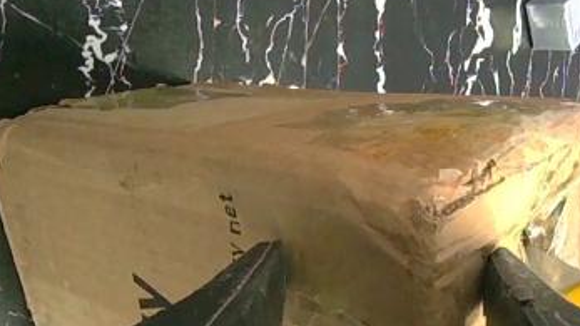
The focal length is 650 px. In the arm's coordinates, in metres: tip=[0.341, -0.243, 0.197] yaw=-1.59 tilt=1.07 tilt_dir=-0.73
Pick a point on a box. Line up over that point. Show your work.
Box: pixel (131, 194)
Spot straight below the gripper: (31, 175)
Gap right in the image ≈ -0.018 m (measured in the arm's xy plane; from this camera angle, the point appears right of the landing spot)
Gap up in the image ≈ 0.009 m (measured in the arm's xy plane; from this camera angle, the point appears below the landing spot)
Image right, in the arm's axes = (cos(yaw), sin(yaw)) = (cos(-1.59), sin(-1.59)) = (-0.019, -1.000)
Image up, in the arm's axes = (-sin(yaw), cos(yaw)) = (1.000, -0.019)
Move = gap right · image right + gap up · image up = -0.018 · (-0.019, -1.000) + 0.009 · (1.000, -0.019) = (0.009, 0.018) m
Target = tip + move = (0.341, -0.243) + (0.009, 0.018) = (0.350, -0.225) m
Distance to move = √(0.009² + 0.018²) = 0.02012 m
Already lined up (within 0.02 m)? 0.02012 ≥ 0.02, so no
